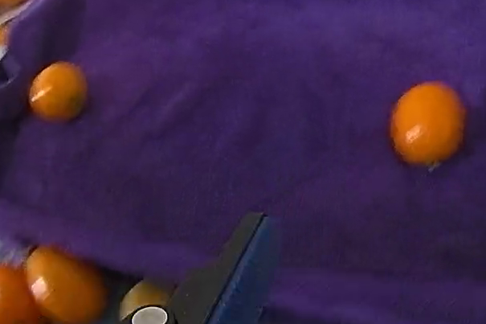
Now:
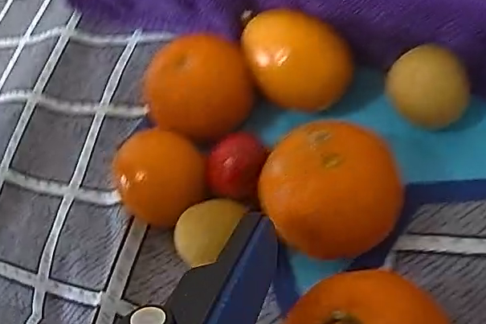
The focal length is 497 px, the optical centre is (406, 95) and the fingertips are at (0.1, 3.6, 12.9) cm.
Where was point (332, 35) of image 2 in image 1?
[83, 270]
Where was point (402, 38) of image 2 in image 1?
[131, 273]
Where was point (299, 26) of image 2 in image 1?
[58, 265]
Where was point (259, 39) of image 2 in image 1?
[35, 273]
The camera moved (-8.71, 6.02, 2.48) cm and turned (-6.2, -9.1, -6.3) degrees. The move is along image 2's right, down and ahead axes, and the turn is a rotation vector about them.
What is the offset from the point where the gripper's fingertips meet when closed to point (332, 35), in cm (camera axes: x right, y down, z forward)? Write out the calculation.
Match in image 1: (83, 270)
Lens distortion: too large to triangulate
Estimated depth ≈ 16.5 cm
Right of the camera = (x − centre x) × depth ÷ focal length = (332 − 406) × 16.5 ÷ 497 = -2.5 cm
Down from the camera = (y − centre y) × depth ÷ focal length = (35 − 95) × 16.5 ÷ 497 = -2.0 cm
Offset = (right, down, depth) − fingertips = (-2.5, -2.0, 16.5) − (0.1, 3.6, 12.9) = (-2.6, -5.6, 3.6) cm
Between the fingers? no
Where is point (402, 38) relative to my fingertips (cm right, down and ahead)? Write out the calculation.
Match in image 1: (131, 273)
Lens distortion: too large to triangulate
Estimated depth ≈ 16.3 cm
Right of the camera = (x − centre x) × depth ÷ focal length = (402 − 406) × 16.3 ÷ 497 = -0.1 cm
Down from the camera = (y − centre y) × depth ÷ focal length = (38 − 95) × 16.3 ÷ 497 = -1.9 cm
Offset = (right, down, depth) − fingertips = (-0.1, -1.9, 16.3) − (0.1, 3.6, 12.9) = (-0.2, -5.5, 3.4) cm
Between the fingers? no
